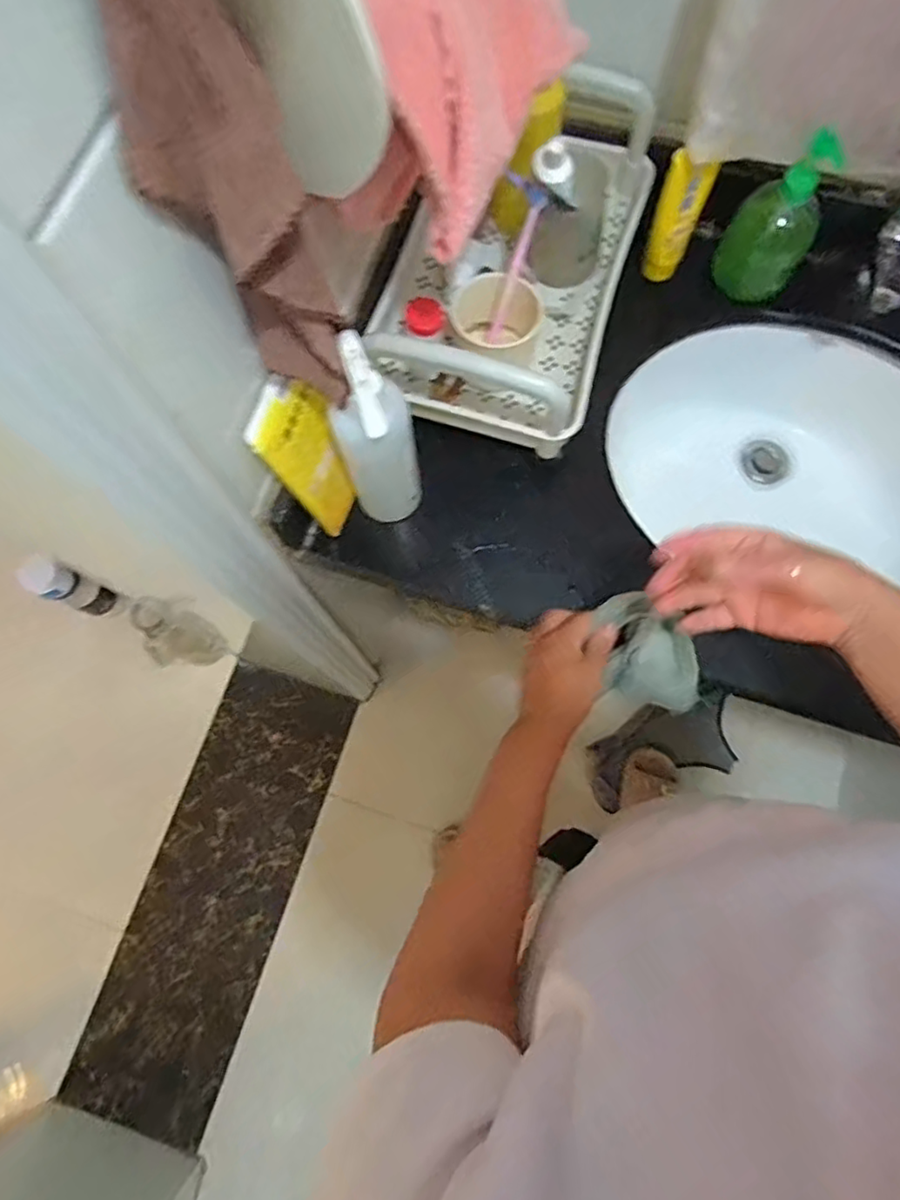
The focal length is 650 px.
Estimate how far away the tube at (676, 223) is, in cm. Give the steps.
Endpoints: (696, 163), (648, 280)
True size ≈ 13.0 cm
Size in pixels = √((696 - 648)² + (280 - 163)²) = 126 px
Distance = focal length · true size / size in pixels = 650 · 13.0 / 126 = 67.1 cm
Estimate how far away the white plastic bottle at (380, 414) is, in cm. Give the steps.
Endpoints: (338, 334), (407, 518)
True size ≈ 16.8 cm
Size in pixels = √((407 - 338)² + (518 - 334)²) = 197 px
Distance = focal length · true size / size in pixels = 650 · 16.8 / 197 = 55.4 cm
